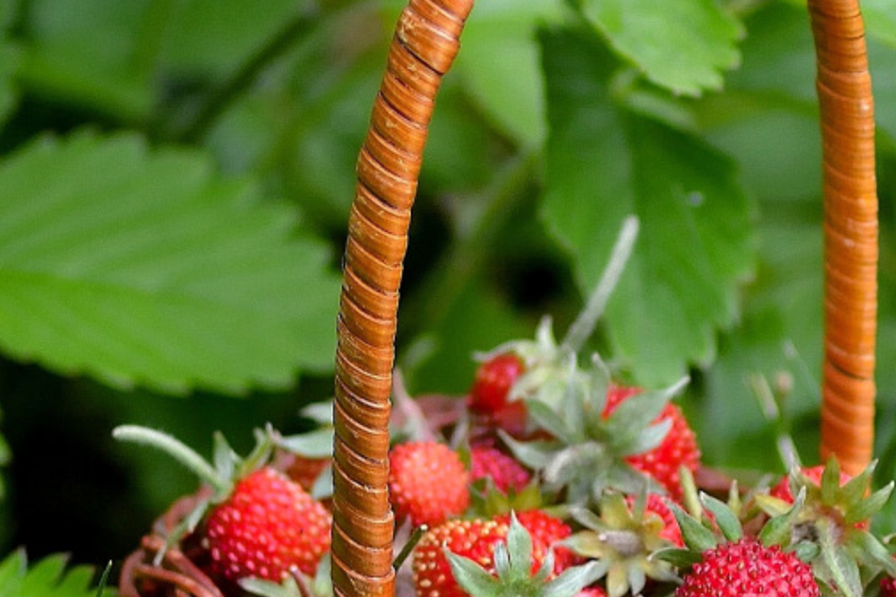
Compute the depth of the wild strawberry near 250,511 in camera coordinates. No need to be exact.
32 cm.

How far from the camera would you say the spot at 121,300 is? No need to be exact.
39 cm.

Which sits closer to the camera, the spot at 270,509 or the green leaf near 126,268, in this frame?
The spot at 270,509.

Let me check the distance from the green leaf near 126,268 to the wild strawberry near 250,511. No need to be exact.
9 cm.

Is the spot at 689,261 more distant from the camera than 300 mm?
Yes.

